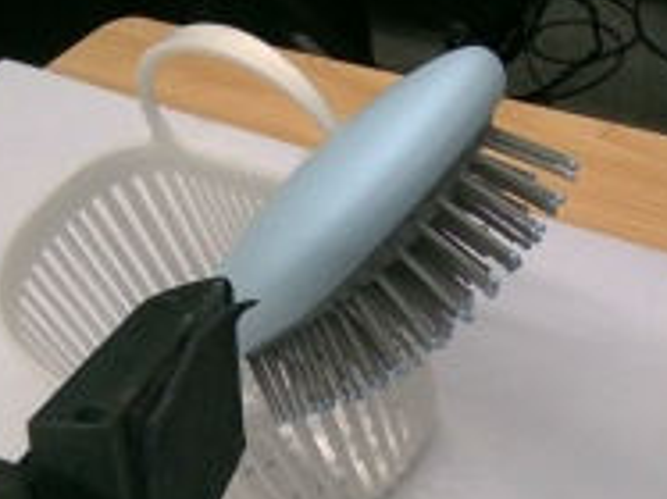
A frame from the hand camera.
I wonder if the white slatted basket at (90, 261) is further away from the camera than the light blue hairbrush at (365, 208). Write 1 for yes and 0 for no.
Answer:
1
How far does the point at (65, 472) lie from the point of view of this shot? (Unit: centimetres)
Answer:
about 7.1 cm
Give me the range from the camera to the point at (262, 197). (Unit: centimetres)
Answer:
about 27.0 cm
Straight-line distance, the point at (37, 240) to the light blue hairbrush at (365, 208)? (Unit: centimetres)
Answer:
about 18.3 cm
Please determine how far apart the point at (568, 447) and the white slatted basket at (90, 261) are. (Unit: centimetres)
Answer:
about 18.5 cm
